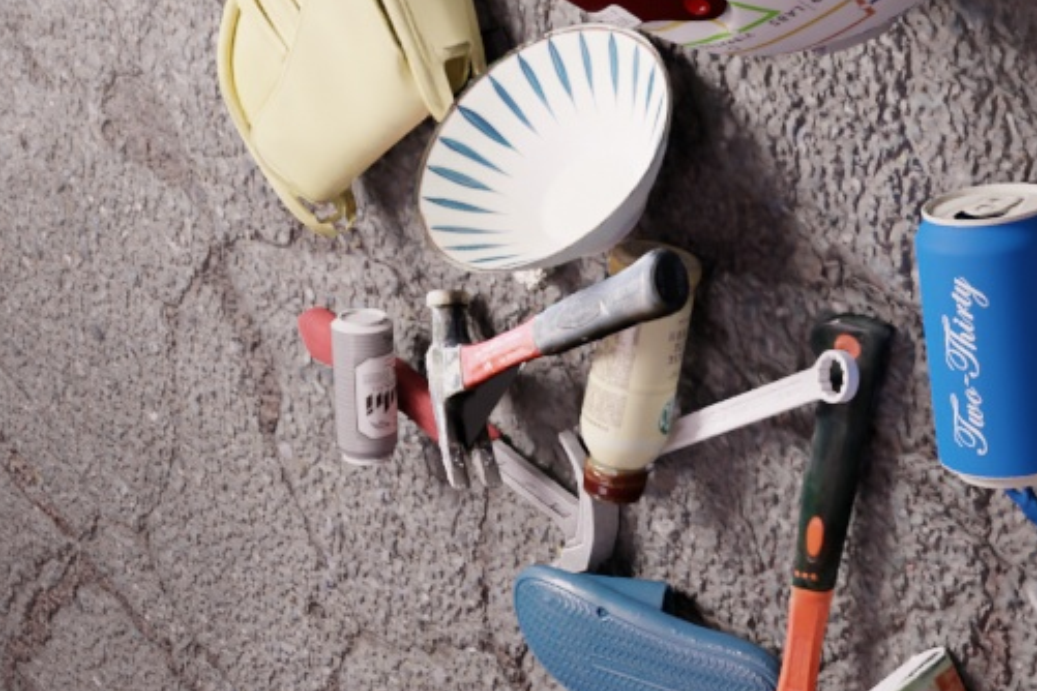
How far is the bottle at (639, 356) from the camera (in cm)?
117.9
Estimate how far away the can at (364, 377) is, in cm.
135.9
